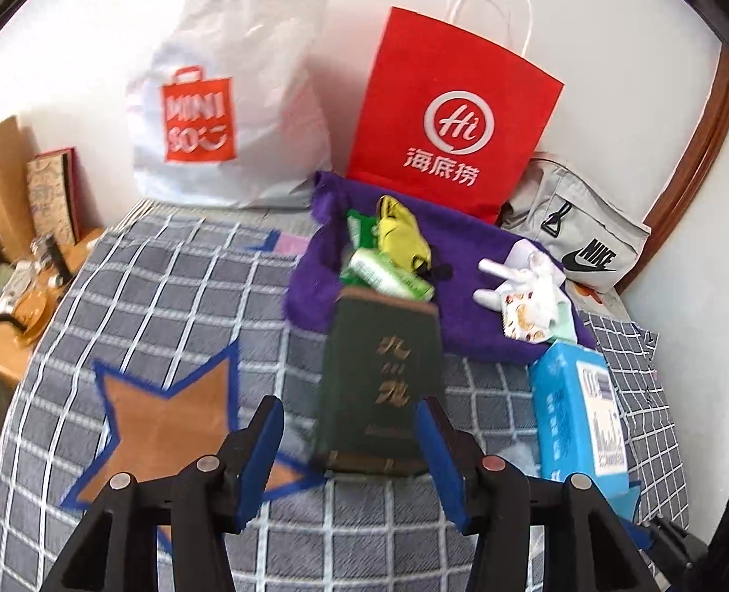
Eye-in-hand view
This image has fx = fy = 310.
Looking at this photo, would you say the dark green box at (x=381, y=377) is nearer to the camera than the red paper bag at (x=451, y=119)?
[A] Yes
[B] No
A
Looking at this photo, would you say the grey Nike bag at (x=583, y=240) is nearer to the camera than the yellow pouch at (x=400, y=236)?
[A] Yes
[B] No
B
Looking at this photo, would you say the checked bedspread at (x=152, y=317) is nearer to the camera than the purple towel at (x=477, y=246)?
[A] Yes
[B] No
A
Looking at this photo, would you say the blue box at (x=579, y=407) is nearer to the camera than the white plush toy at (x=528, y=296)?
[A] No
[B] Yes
B
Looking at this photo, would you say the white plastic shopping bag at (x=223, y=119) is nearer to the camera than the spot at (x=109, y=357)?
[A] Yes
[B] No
B
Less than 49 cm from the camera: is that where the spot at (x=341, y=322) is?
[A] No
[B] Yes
B
